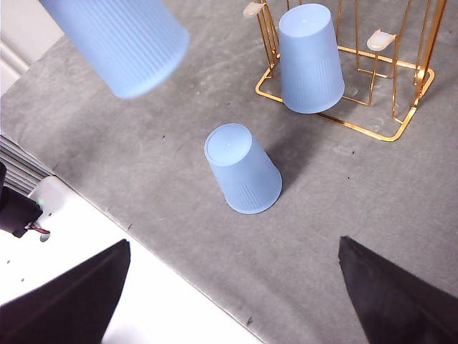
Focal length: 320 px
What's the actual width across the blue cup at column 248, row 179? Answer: 6.6 centimeters
